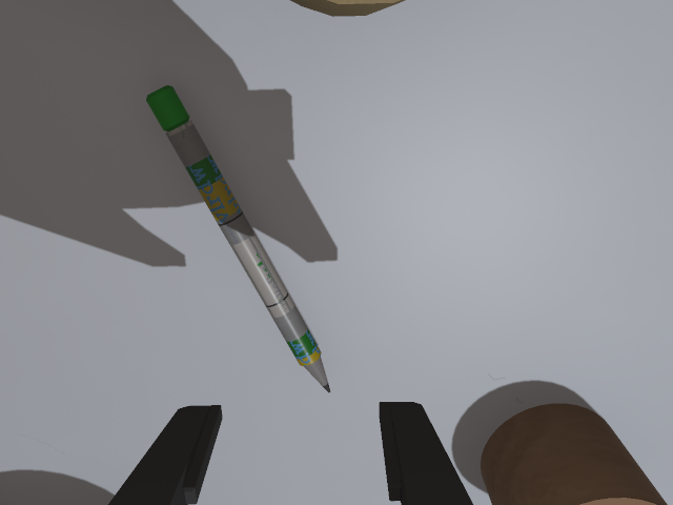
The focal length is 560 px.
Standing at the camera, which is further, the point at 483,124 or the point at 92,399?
the point at 92,399

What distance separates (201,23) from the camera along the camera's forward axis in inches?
6.08

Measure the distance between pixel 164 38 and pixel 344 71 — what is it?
51mm

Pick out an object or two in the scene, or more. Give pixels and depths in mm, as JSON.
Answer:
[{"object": "pen", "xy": [236, 227], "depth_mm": 168}]

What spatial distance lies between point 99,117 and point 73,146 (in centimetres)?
1.3

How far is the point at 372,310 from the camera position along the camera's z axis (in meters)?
0.188

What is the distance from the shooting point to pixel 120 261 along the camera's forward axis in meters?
0.180

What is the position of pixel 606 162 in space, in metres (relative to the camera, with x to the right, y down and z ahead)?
(0.083, -0.028, 0.171)

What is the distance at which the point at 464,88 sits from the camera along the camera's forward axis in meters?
0.162

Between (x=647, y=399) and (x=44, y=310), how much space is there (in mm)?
215

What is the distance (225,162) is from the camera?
16.9cm

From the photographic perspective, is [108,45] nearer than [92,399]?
Yes

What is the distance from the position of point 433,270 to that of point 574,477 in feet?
0.250

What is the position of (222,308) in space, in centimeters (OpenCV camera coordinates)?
(-3.8, 1.9, 18.7)

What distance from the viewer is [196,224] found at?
0.576 ft

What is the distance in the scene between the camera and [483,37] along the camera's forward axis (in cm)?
15.7

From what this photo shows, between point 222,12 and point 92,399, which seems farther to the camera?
point 92,399

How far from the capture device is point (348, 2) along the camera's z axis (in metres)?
0.093
